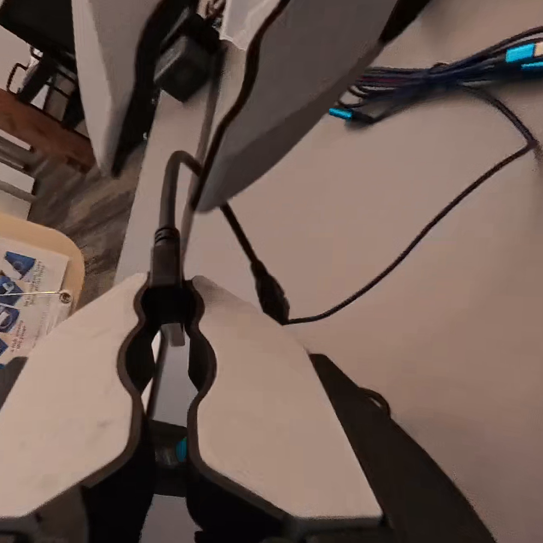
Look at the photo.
Depth order question: does the grey table at (501, 354) come after the black adapter at (186, 60) going away from the camera? (yes/no)

no

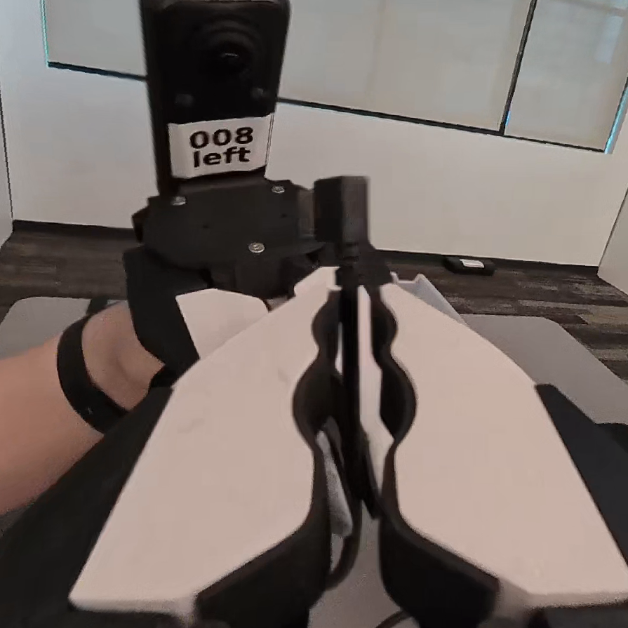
Depth order question: does point (109, 535) come after point (339, 470) going away from the camera? (yes/no)

no

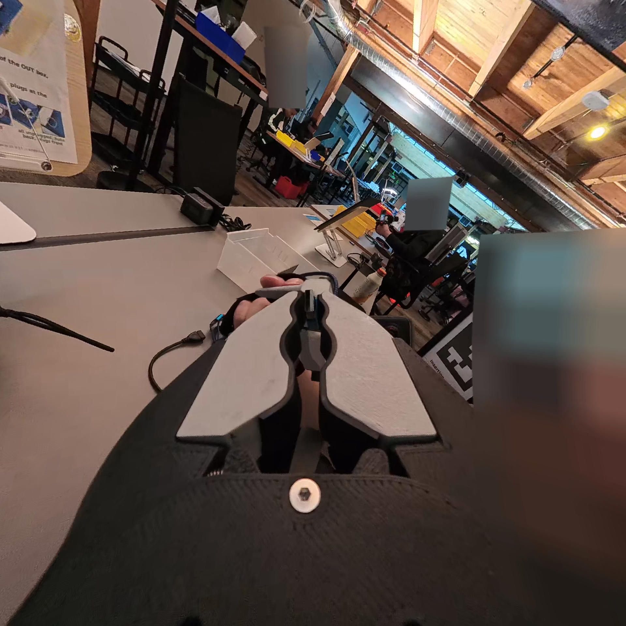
Depth order question: does point (574, 68) come after the worktop at (84, 305) going away from the camera? (yes/no)

yes

